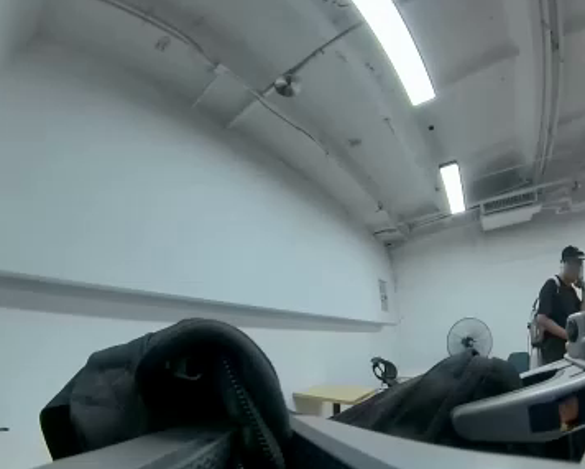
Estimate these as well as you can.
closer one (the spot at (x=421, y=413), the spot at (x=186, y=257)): The spot at (x=421, y=413)
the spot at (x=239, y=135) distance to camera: 2.29 m
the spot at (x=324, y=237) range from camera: 2.97 m
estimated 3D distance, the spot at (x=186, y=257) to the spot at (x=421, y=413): 1.49 m
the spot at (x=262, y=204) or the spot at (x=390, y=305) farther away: The spot at (x=390, y=305)
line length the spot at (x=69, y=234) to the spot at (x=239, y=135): 1.71 m
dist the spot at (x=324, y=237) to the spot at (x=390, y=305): 2.30 m
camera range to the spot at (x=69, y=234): 0.94 m
